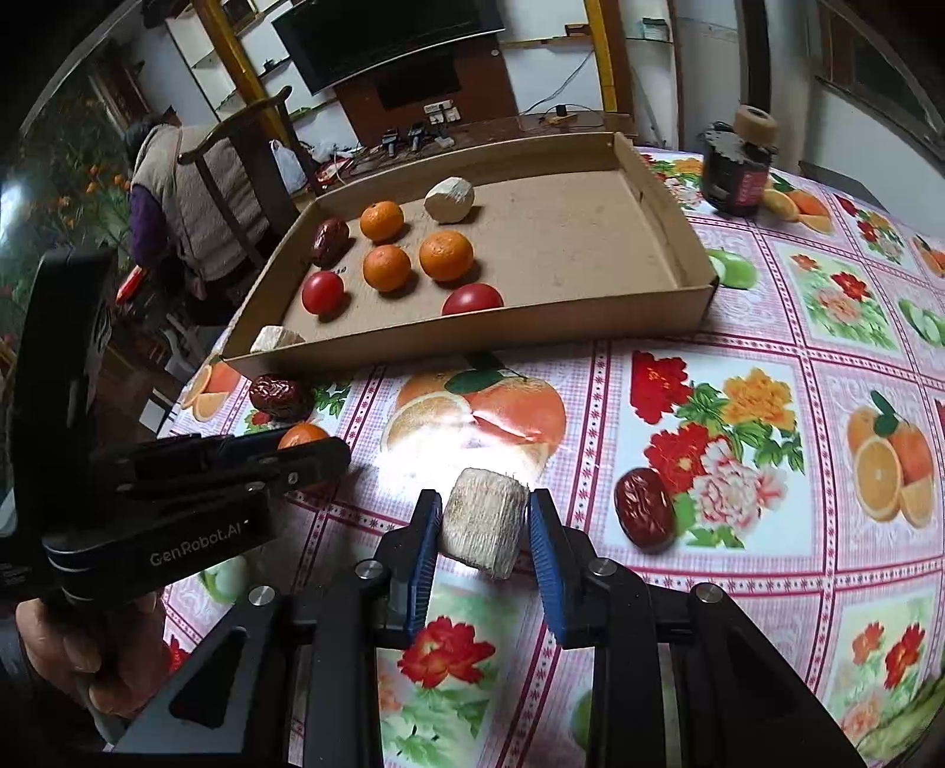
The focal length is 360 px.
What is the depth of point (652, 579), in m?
0.117
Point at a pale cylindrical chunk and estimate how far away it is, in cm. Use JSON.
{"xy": [484, 523], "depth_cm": 10.7}
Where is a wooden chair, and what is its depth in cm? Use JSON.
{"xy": [248, 159], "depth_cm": 69.9}
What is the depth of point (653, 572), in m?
0.119
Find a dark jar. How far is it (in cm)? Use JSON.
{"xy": [735, 177], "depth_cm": 17.9}
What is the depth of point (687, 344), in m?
0.165
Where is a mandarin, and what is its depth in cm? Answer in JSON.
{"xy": [301, 435], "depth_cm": 16.3}
